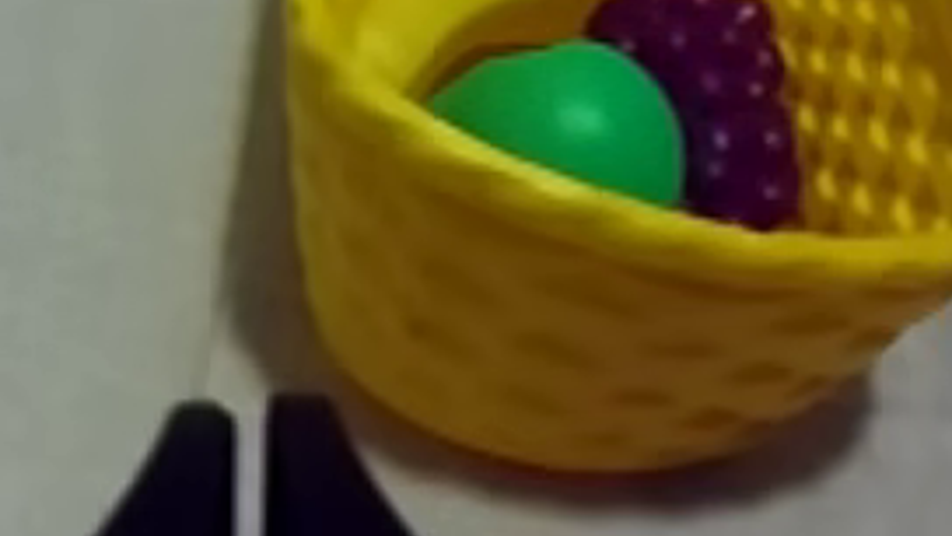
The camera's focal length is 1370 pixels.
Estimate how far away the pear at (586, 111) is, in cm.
35.0
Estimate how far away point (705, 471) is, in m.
0.325
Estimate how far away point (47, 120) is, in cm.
36.9
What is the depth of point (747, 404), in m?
0.281
